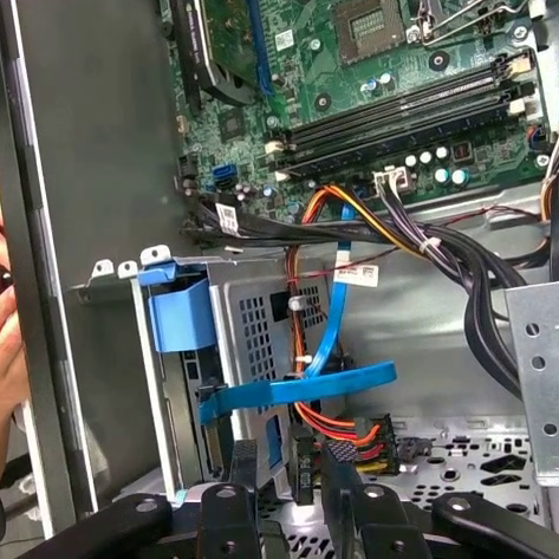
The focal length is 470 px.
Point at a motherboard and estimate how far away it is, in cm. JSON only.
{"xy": [306, 91], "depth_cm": 32.1}
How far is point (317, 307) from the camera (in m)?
0.300
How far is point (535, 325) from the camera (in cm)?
13.8
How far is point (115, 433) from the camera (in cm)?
25.6
